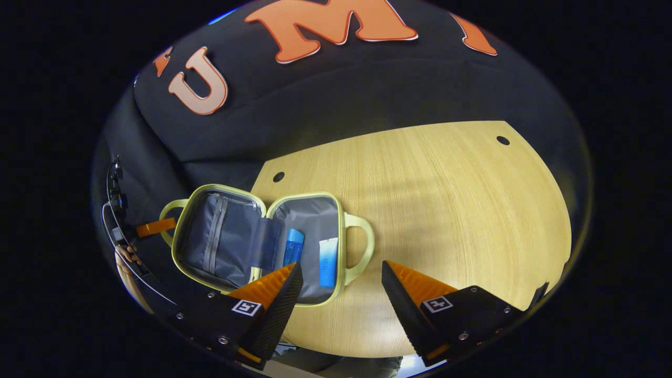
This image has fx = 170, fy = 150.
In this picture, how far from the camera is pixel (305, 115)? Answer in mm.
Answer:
492 mm
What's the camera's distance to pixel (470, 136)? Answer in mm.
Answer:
439 mm
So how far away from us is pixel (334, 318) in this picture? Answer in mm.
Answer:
268 mm
